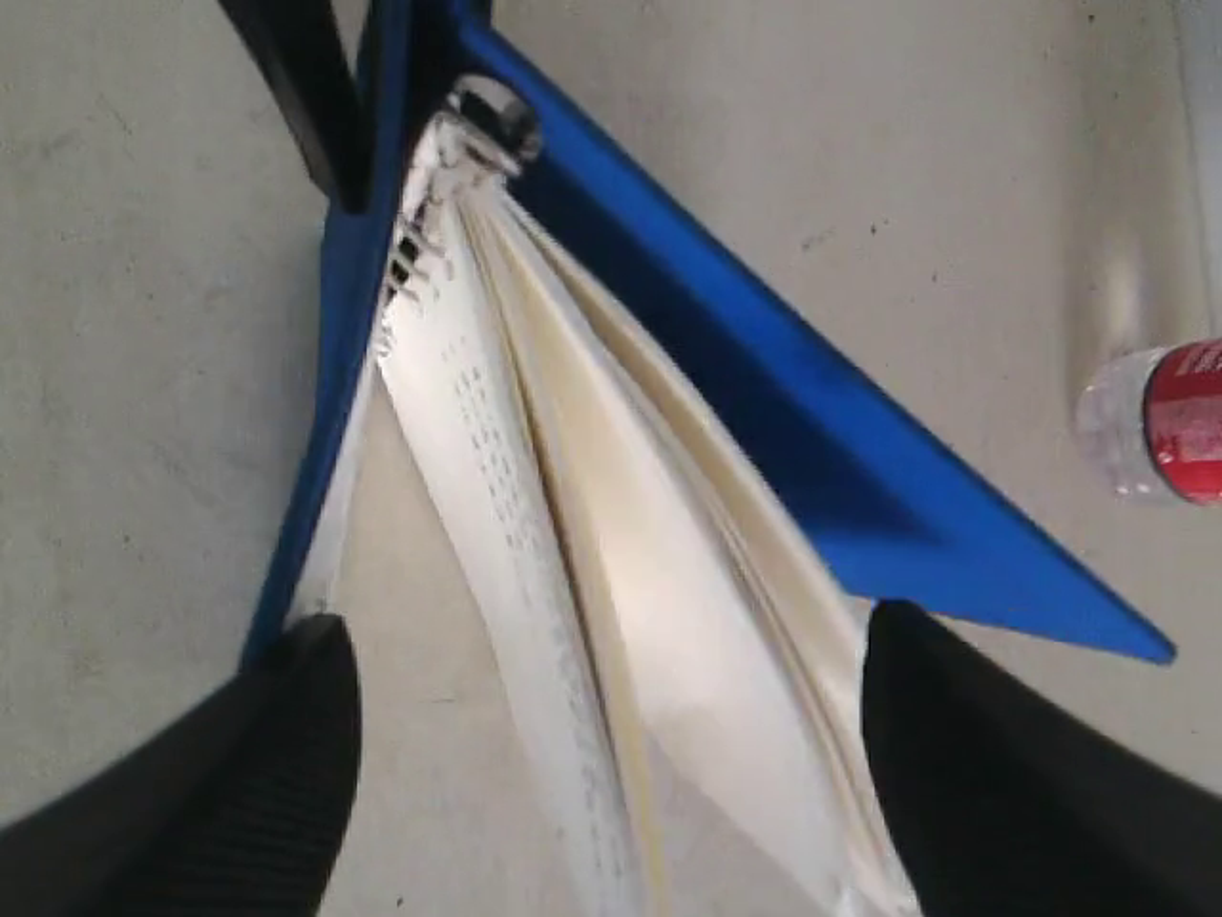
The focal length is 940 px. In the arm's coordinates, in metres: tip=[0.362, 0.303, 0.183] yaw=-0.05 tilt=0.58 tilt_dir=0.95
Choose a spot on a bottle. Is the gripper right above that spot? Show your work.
Bottle: pixel (1152, 405)
Going straight down, the gripper lands at: (393, 584)
Error right in the picture ~ 0.280 m
Error up in the picture ~ 0.070 m
Picture right, in the arm's axes = (cos(yaw), sin(yaw)) = (cos(-0.05), sin(-0.05)) = (0.999, -0.050)
Picture up, in the arm's axes = (-sin(yaw), cos(yaw)) = (0.050, 0.999)
Move = error right * picture right + error up * picture up = 0.280 * (0.999, -0.050) + 0.070 * (0.050, 0.999) = (0.283, 0.056) m
Target = tip + move = (0.362, 0.303) + (0.283, 0.056) = (0.645, 0.359) m
Length of the move = sqrt(0.283**2 + 0.056**2) = 0.288 m
Lined up (within 0.02 m)? 0.288 >= 0.02, so no
